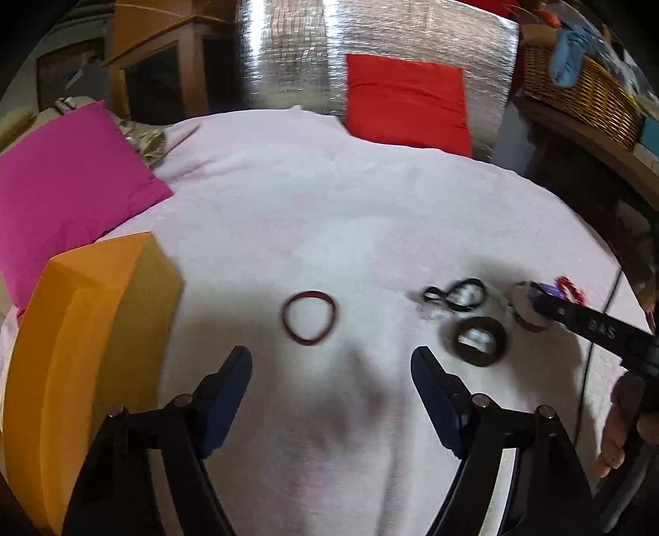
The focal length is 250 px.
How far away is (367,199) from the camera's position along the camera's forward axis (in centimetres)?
31.9

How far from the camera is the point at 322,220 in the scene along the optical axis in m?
0.28

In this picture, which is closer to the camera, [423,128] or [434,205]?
[434,205]

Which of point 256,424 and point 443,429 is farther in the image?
point 256,424

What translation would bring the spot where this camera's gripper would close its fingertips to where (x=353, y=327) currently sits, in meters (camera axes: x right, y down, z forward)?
(0.019, 0.000, 0.063)

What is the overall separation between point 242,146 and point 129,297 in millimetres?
422

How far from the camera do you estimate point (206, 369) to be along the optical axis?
0.16 meters

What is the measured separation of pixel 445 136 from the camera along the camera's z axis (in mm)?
590

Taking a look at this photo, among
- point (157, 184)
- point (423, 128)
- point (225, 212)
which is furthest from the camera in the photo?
point (423, 128)

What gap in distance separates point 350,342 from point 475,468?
0.14 m

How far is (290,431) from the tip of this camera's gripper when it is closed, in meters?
0.06

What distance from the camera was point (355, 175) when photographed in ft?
1.23

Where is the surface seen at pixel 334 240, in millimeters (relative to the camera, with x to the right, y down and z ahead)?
(5, -44, 259)

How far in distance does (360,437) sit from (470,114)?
3.346 ft

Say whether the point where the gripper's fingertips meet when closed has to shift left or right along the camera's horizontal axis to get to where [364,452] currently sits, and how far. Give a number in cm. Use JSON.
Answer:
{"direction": "right", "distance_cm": 2.2}

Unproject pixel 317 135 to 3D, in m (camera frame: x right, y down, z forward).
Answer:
(-0.025, -0.304, 0.457)

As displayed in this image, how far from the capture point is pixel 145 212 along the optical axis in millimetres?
334

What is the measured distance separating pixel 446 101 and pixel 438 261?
684 mm

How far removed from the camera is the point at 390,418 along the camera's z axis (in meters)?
0.14

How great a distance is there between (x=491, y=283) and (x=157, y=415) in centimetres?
27.5

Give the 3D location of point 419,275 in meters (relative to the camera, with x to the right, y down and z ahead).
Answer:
(0.085, -0.007, 0.226)

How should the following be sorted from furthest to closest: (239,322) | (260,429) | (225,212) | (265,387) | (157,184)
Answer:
(157,184) > (225,212) > (239,322) > (265,387) > (260,429)

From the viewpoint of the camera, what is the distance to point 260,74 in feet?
2.17

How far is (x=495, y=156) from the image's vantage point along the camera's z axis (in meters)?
0.78

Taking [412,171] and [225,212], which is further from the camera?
[412,171]

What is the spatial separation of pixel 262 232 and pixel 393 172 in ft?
0.84

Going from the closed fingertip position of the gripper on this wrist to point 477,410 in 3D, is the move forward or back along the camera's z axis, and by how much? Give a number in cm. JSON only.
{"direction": "back", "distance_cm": 6.7}
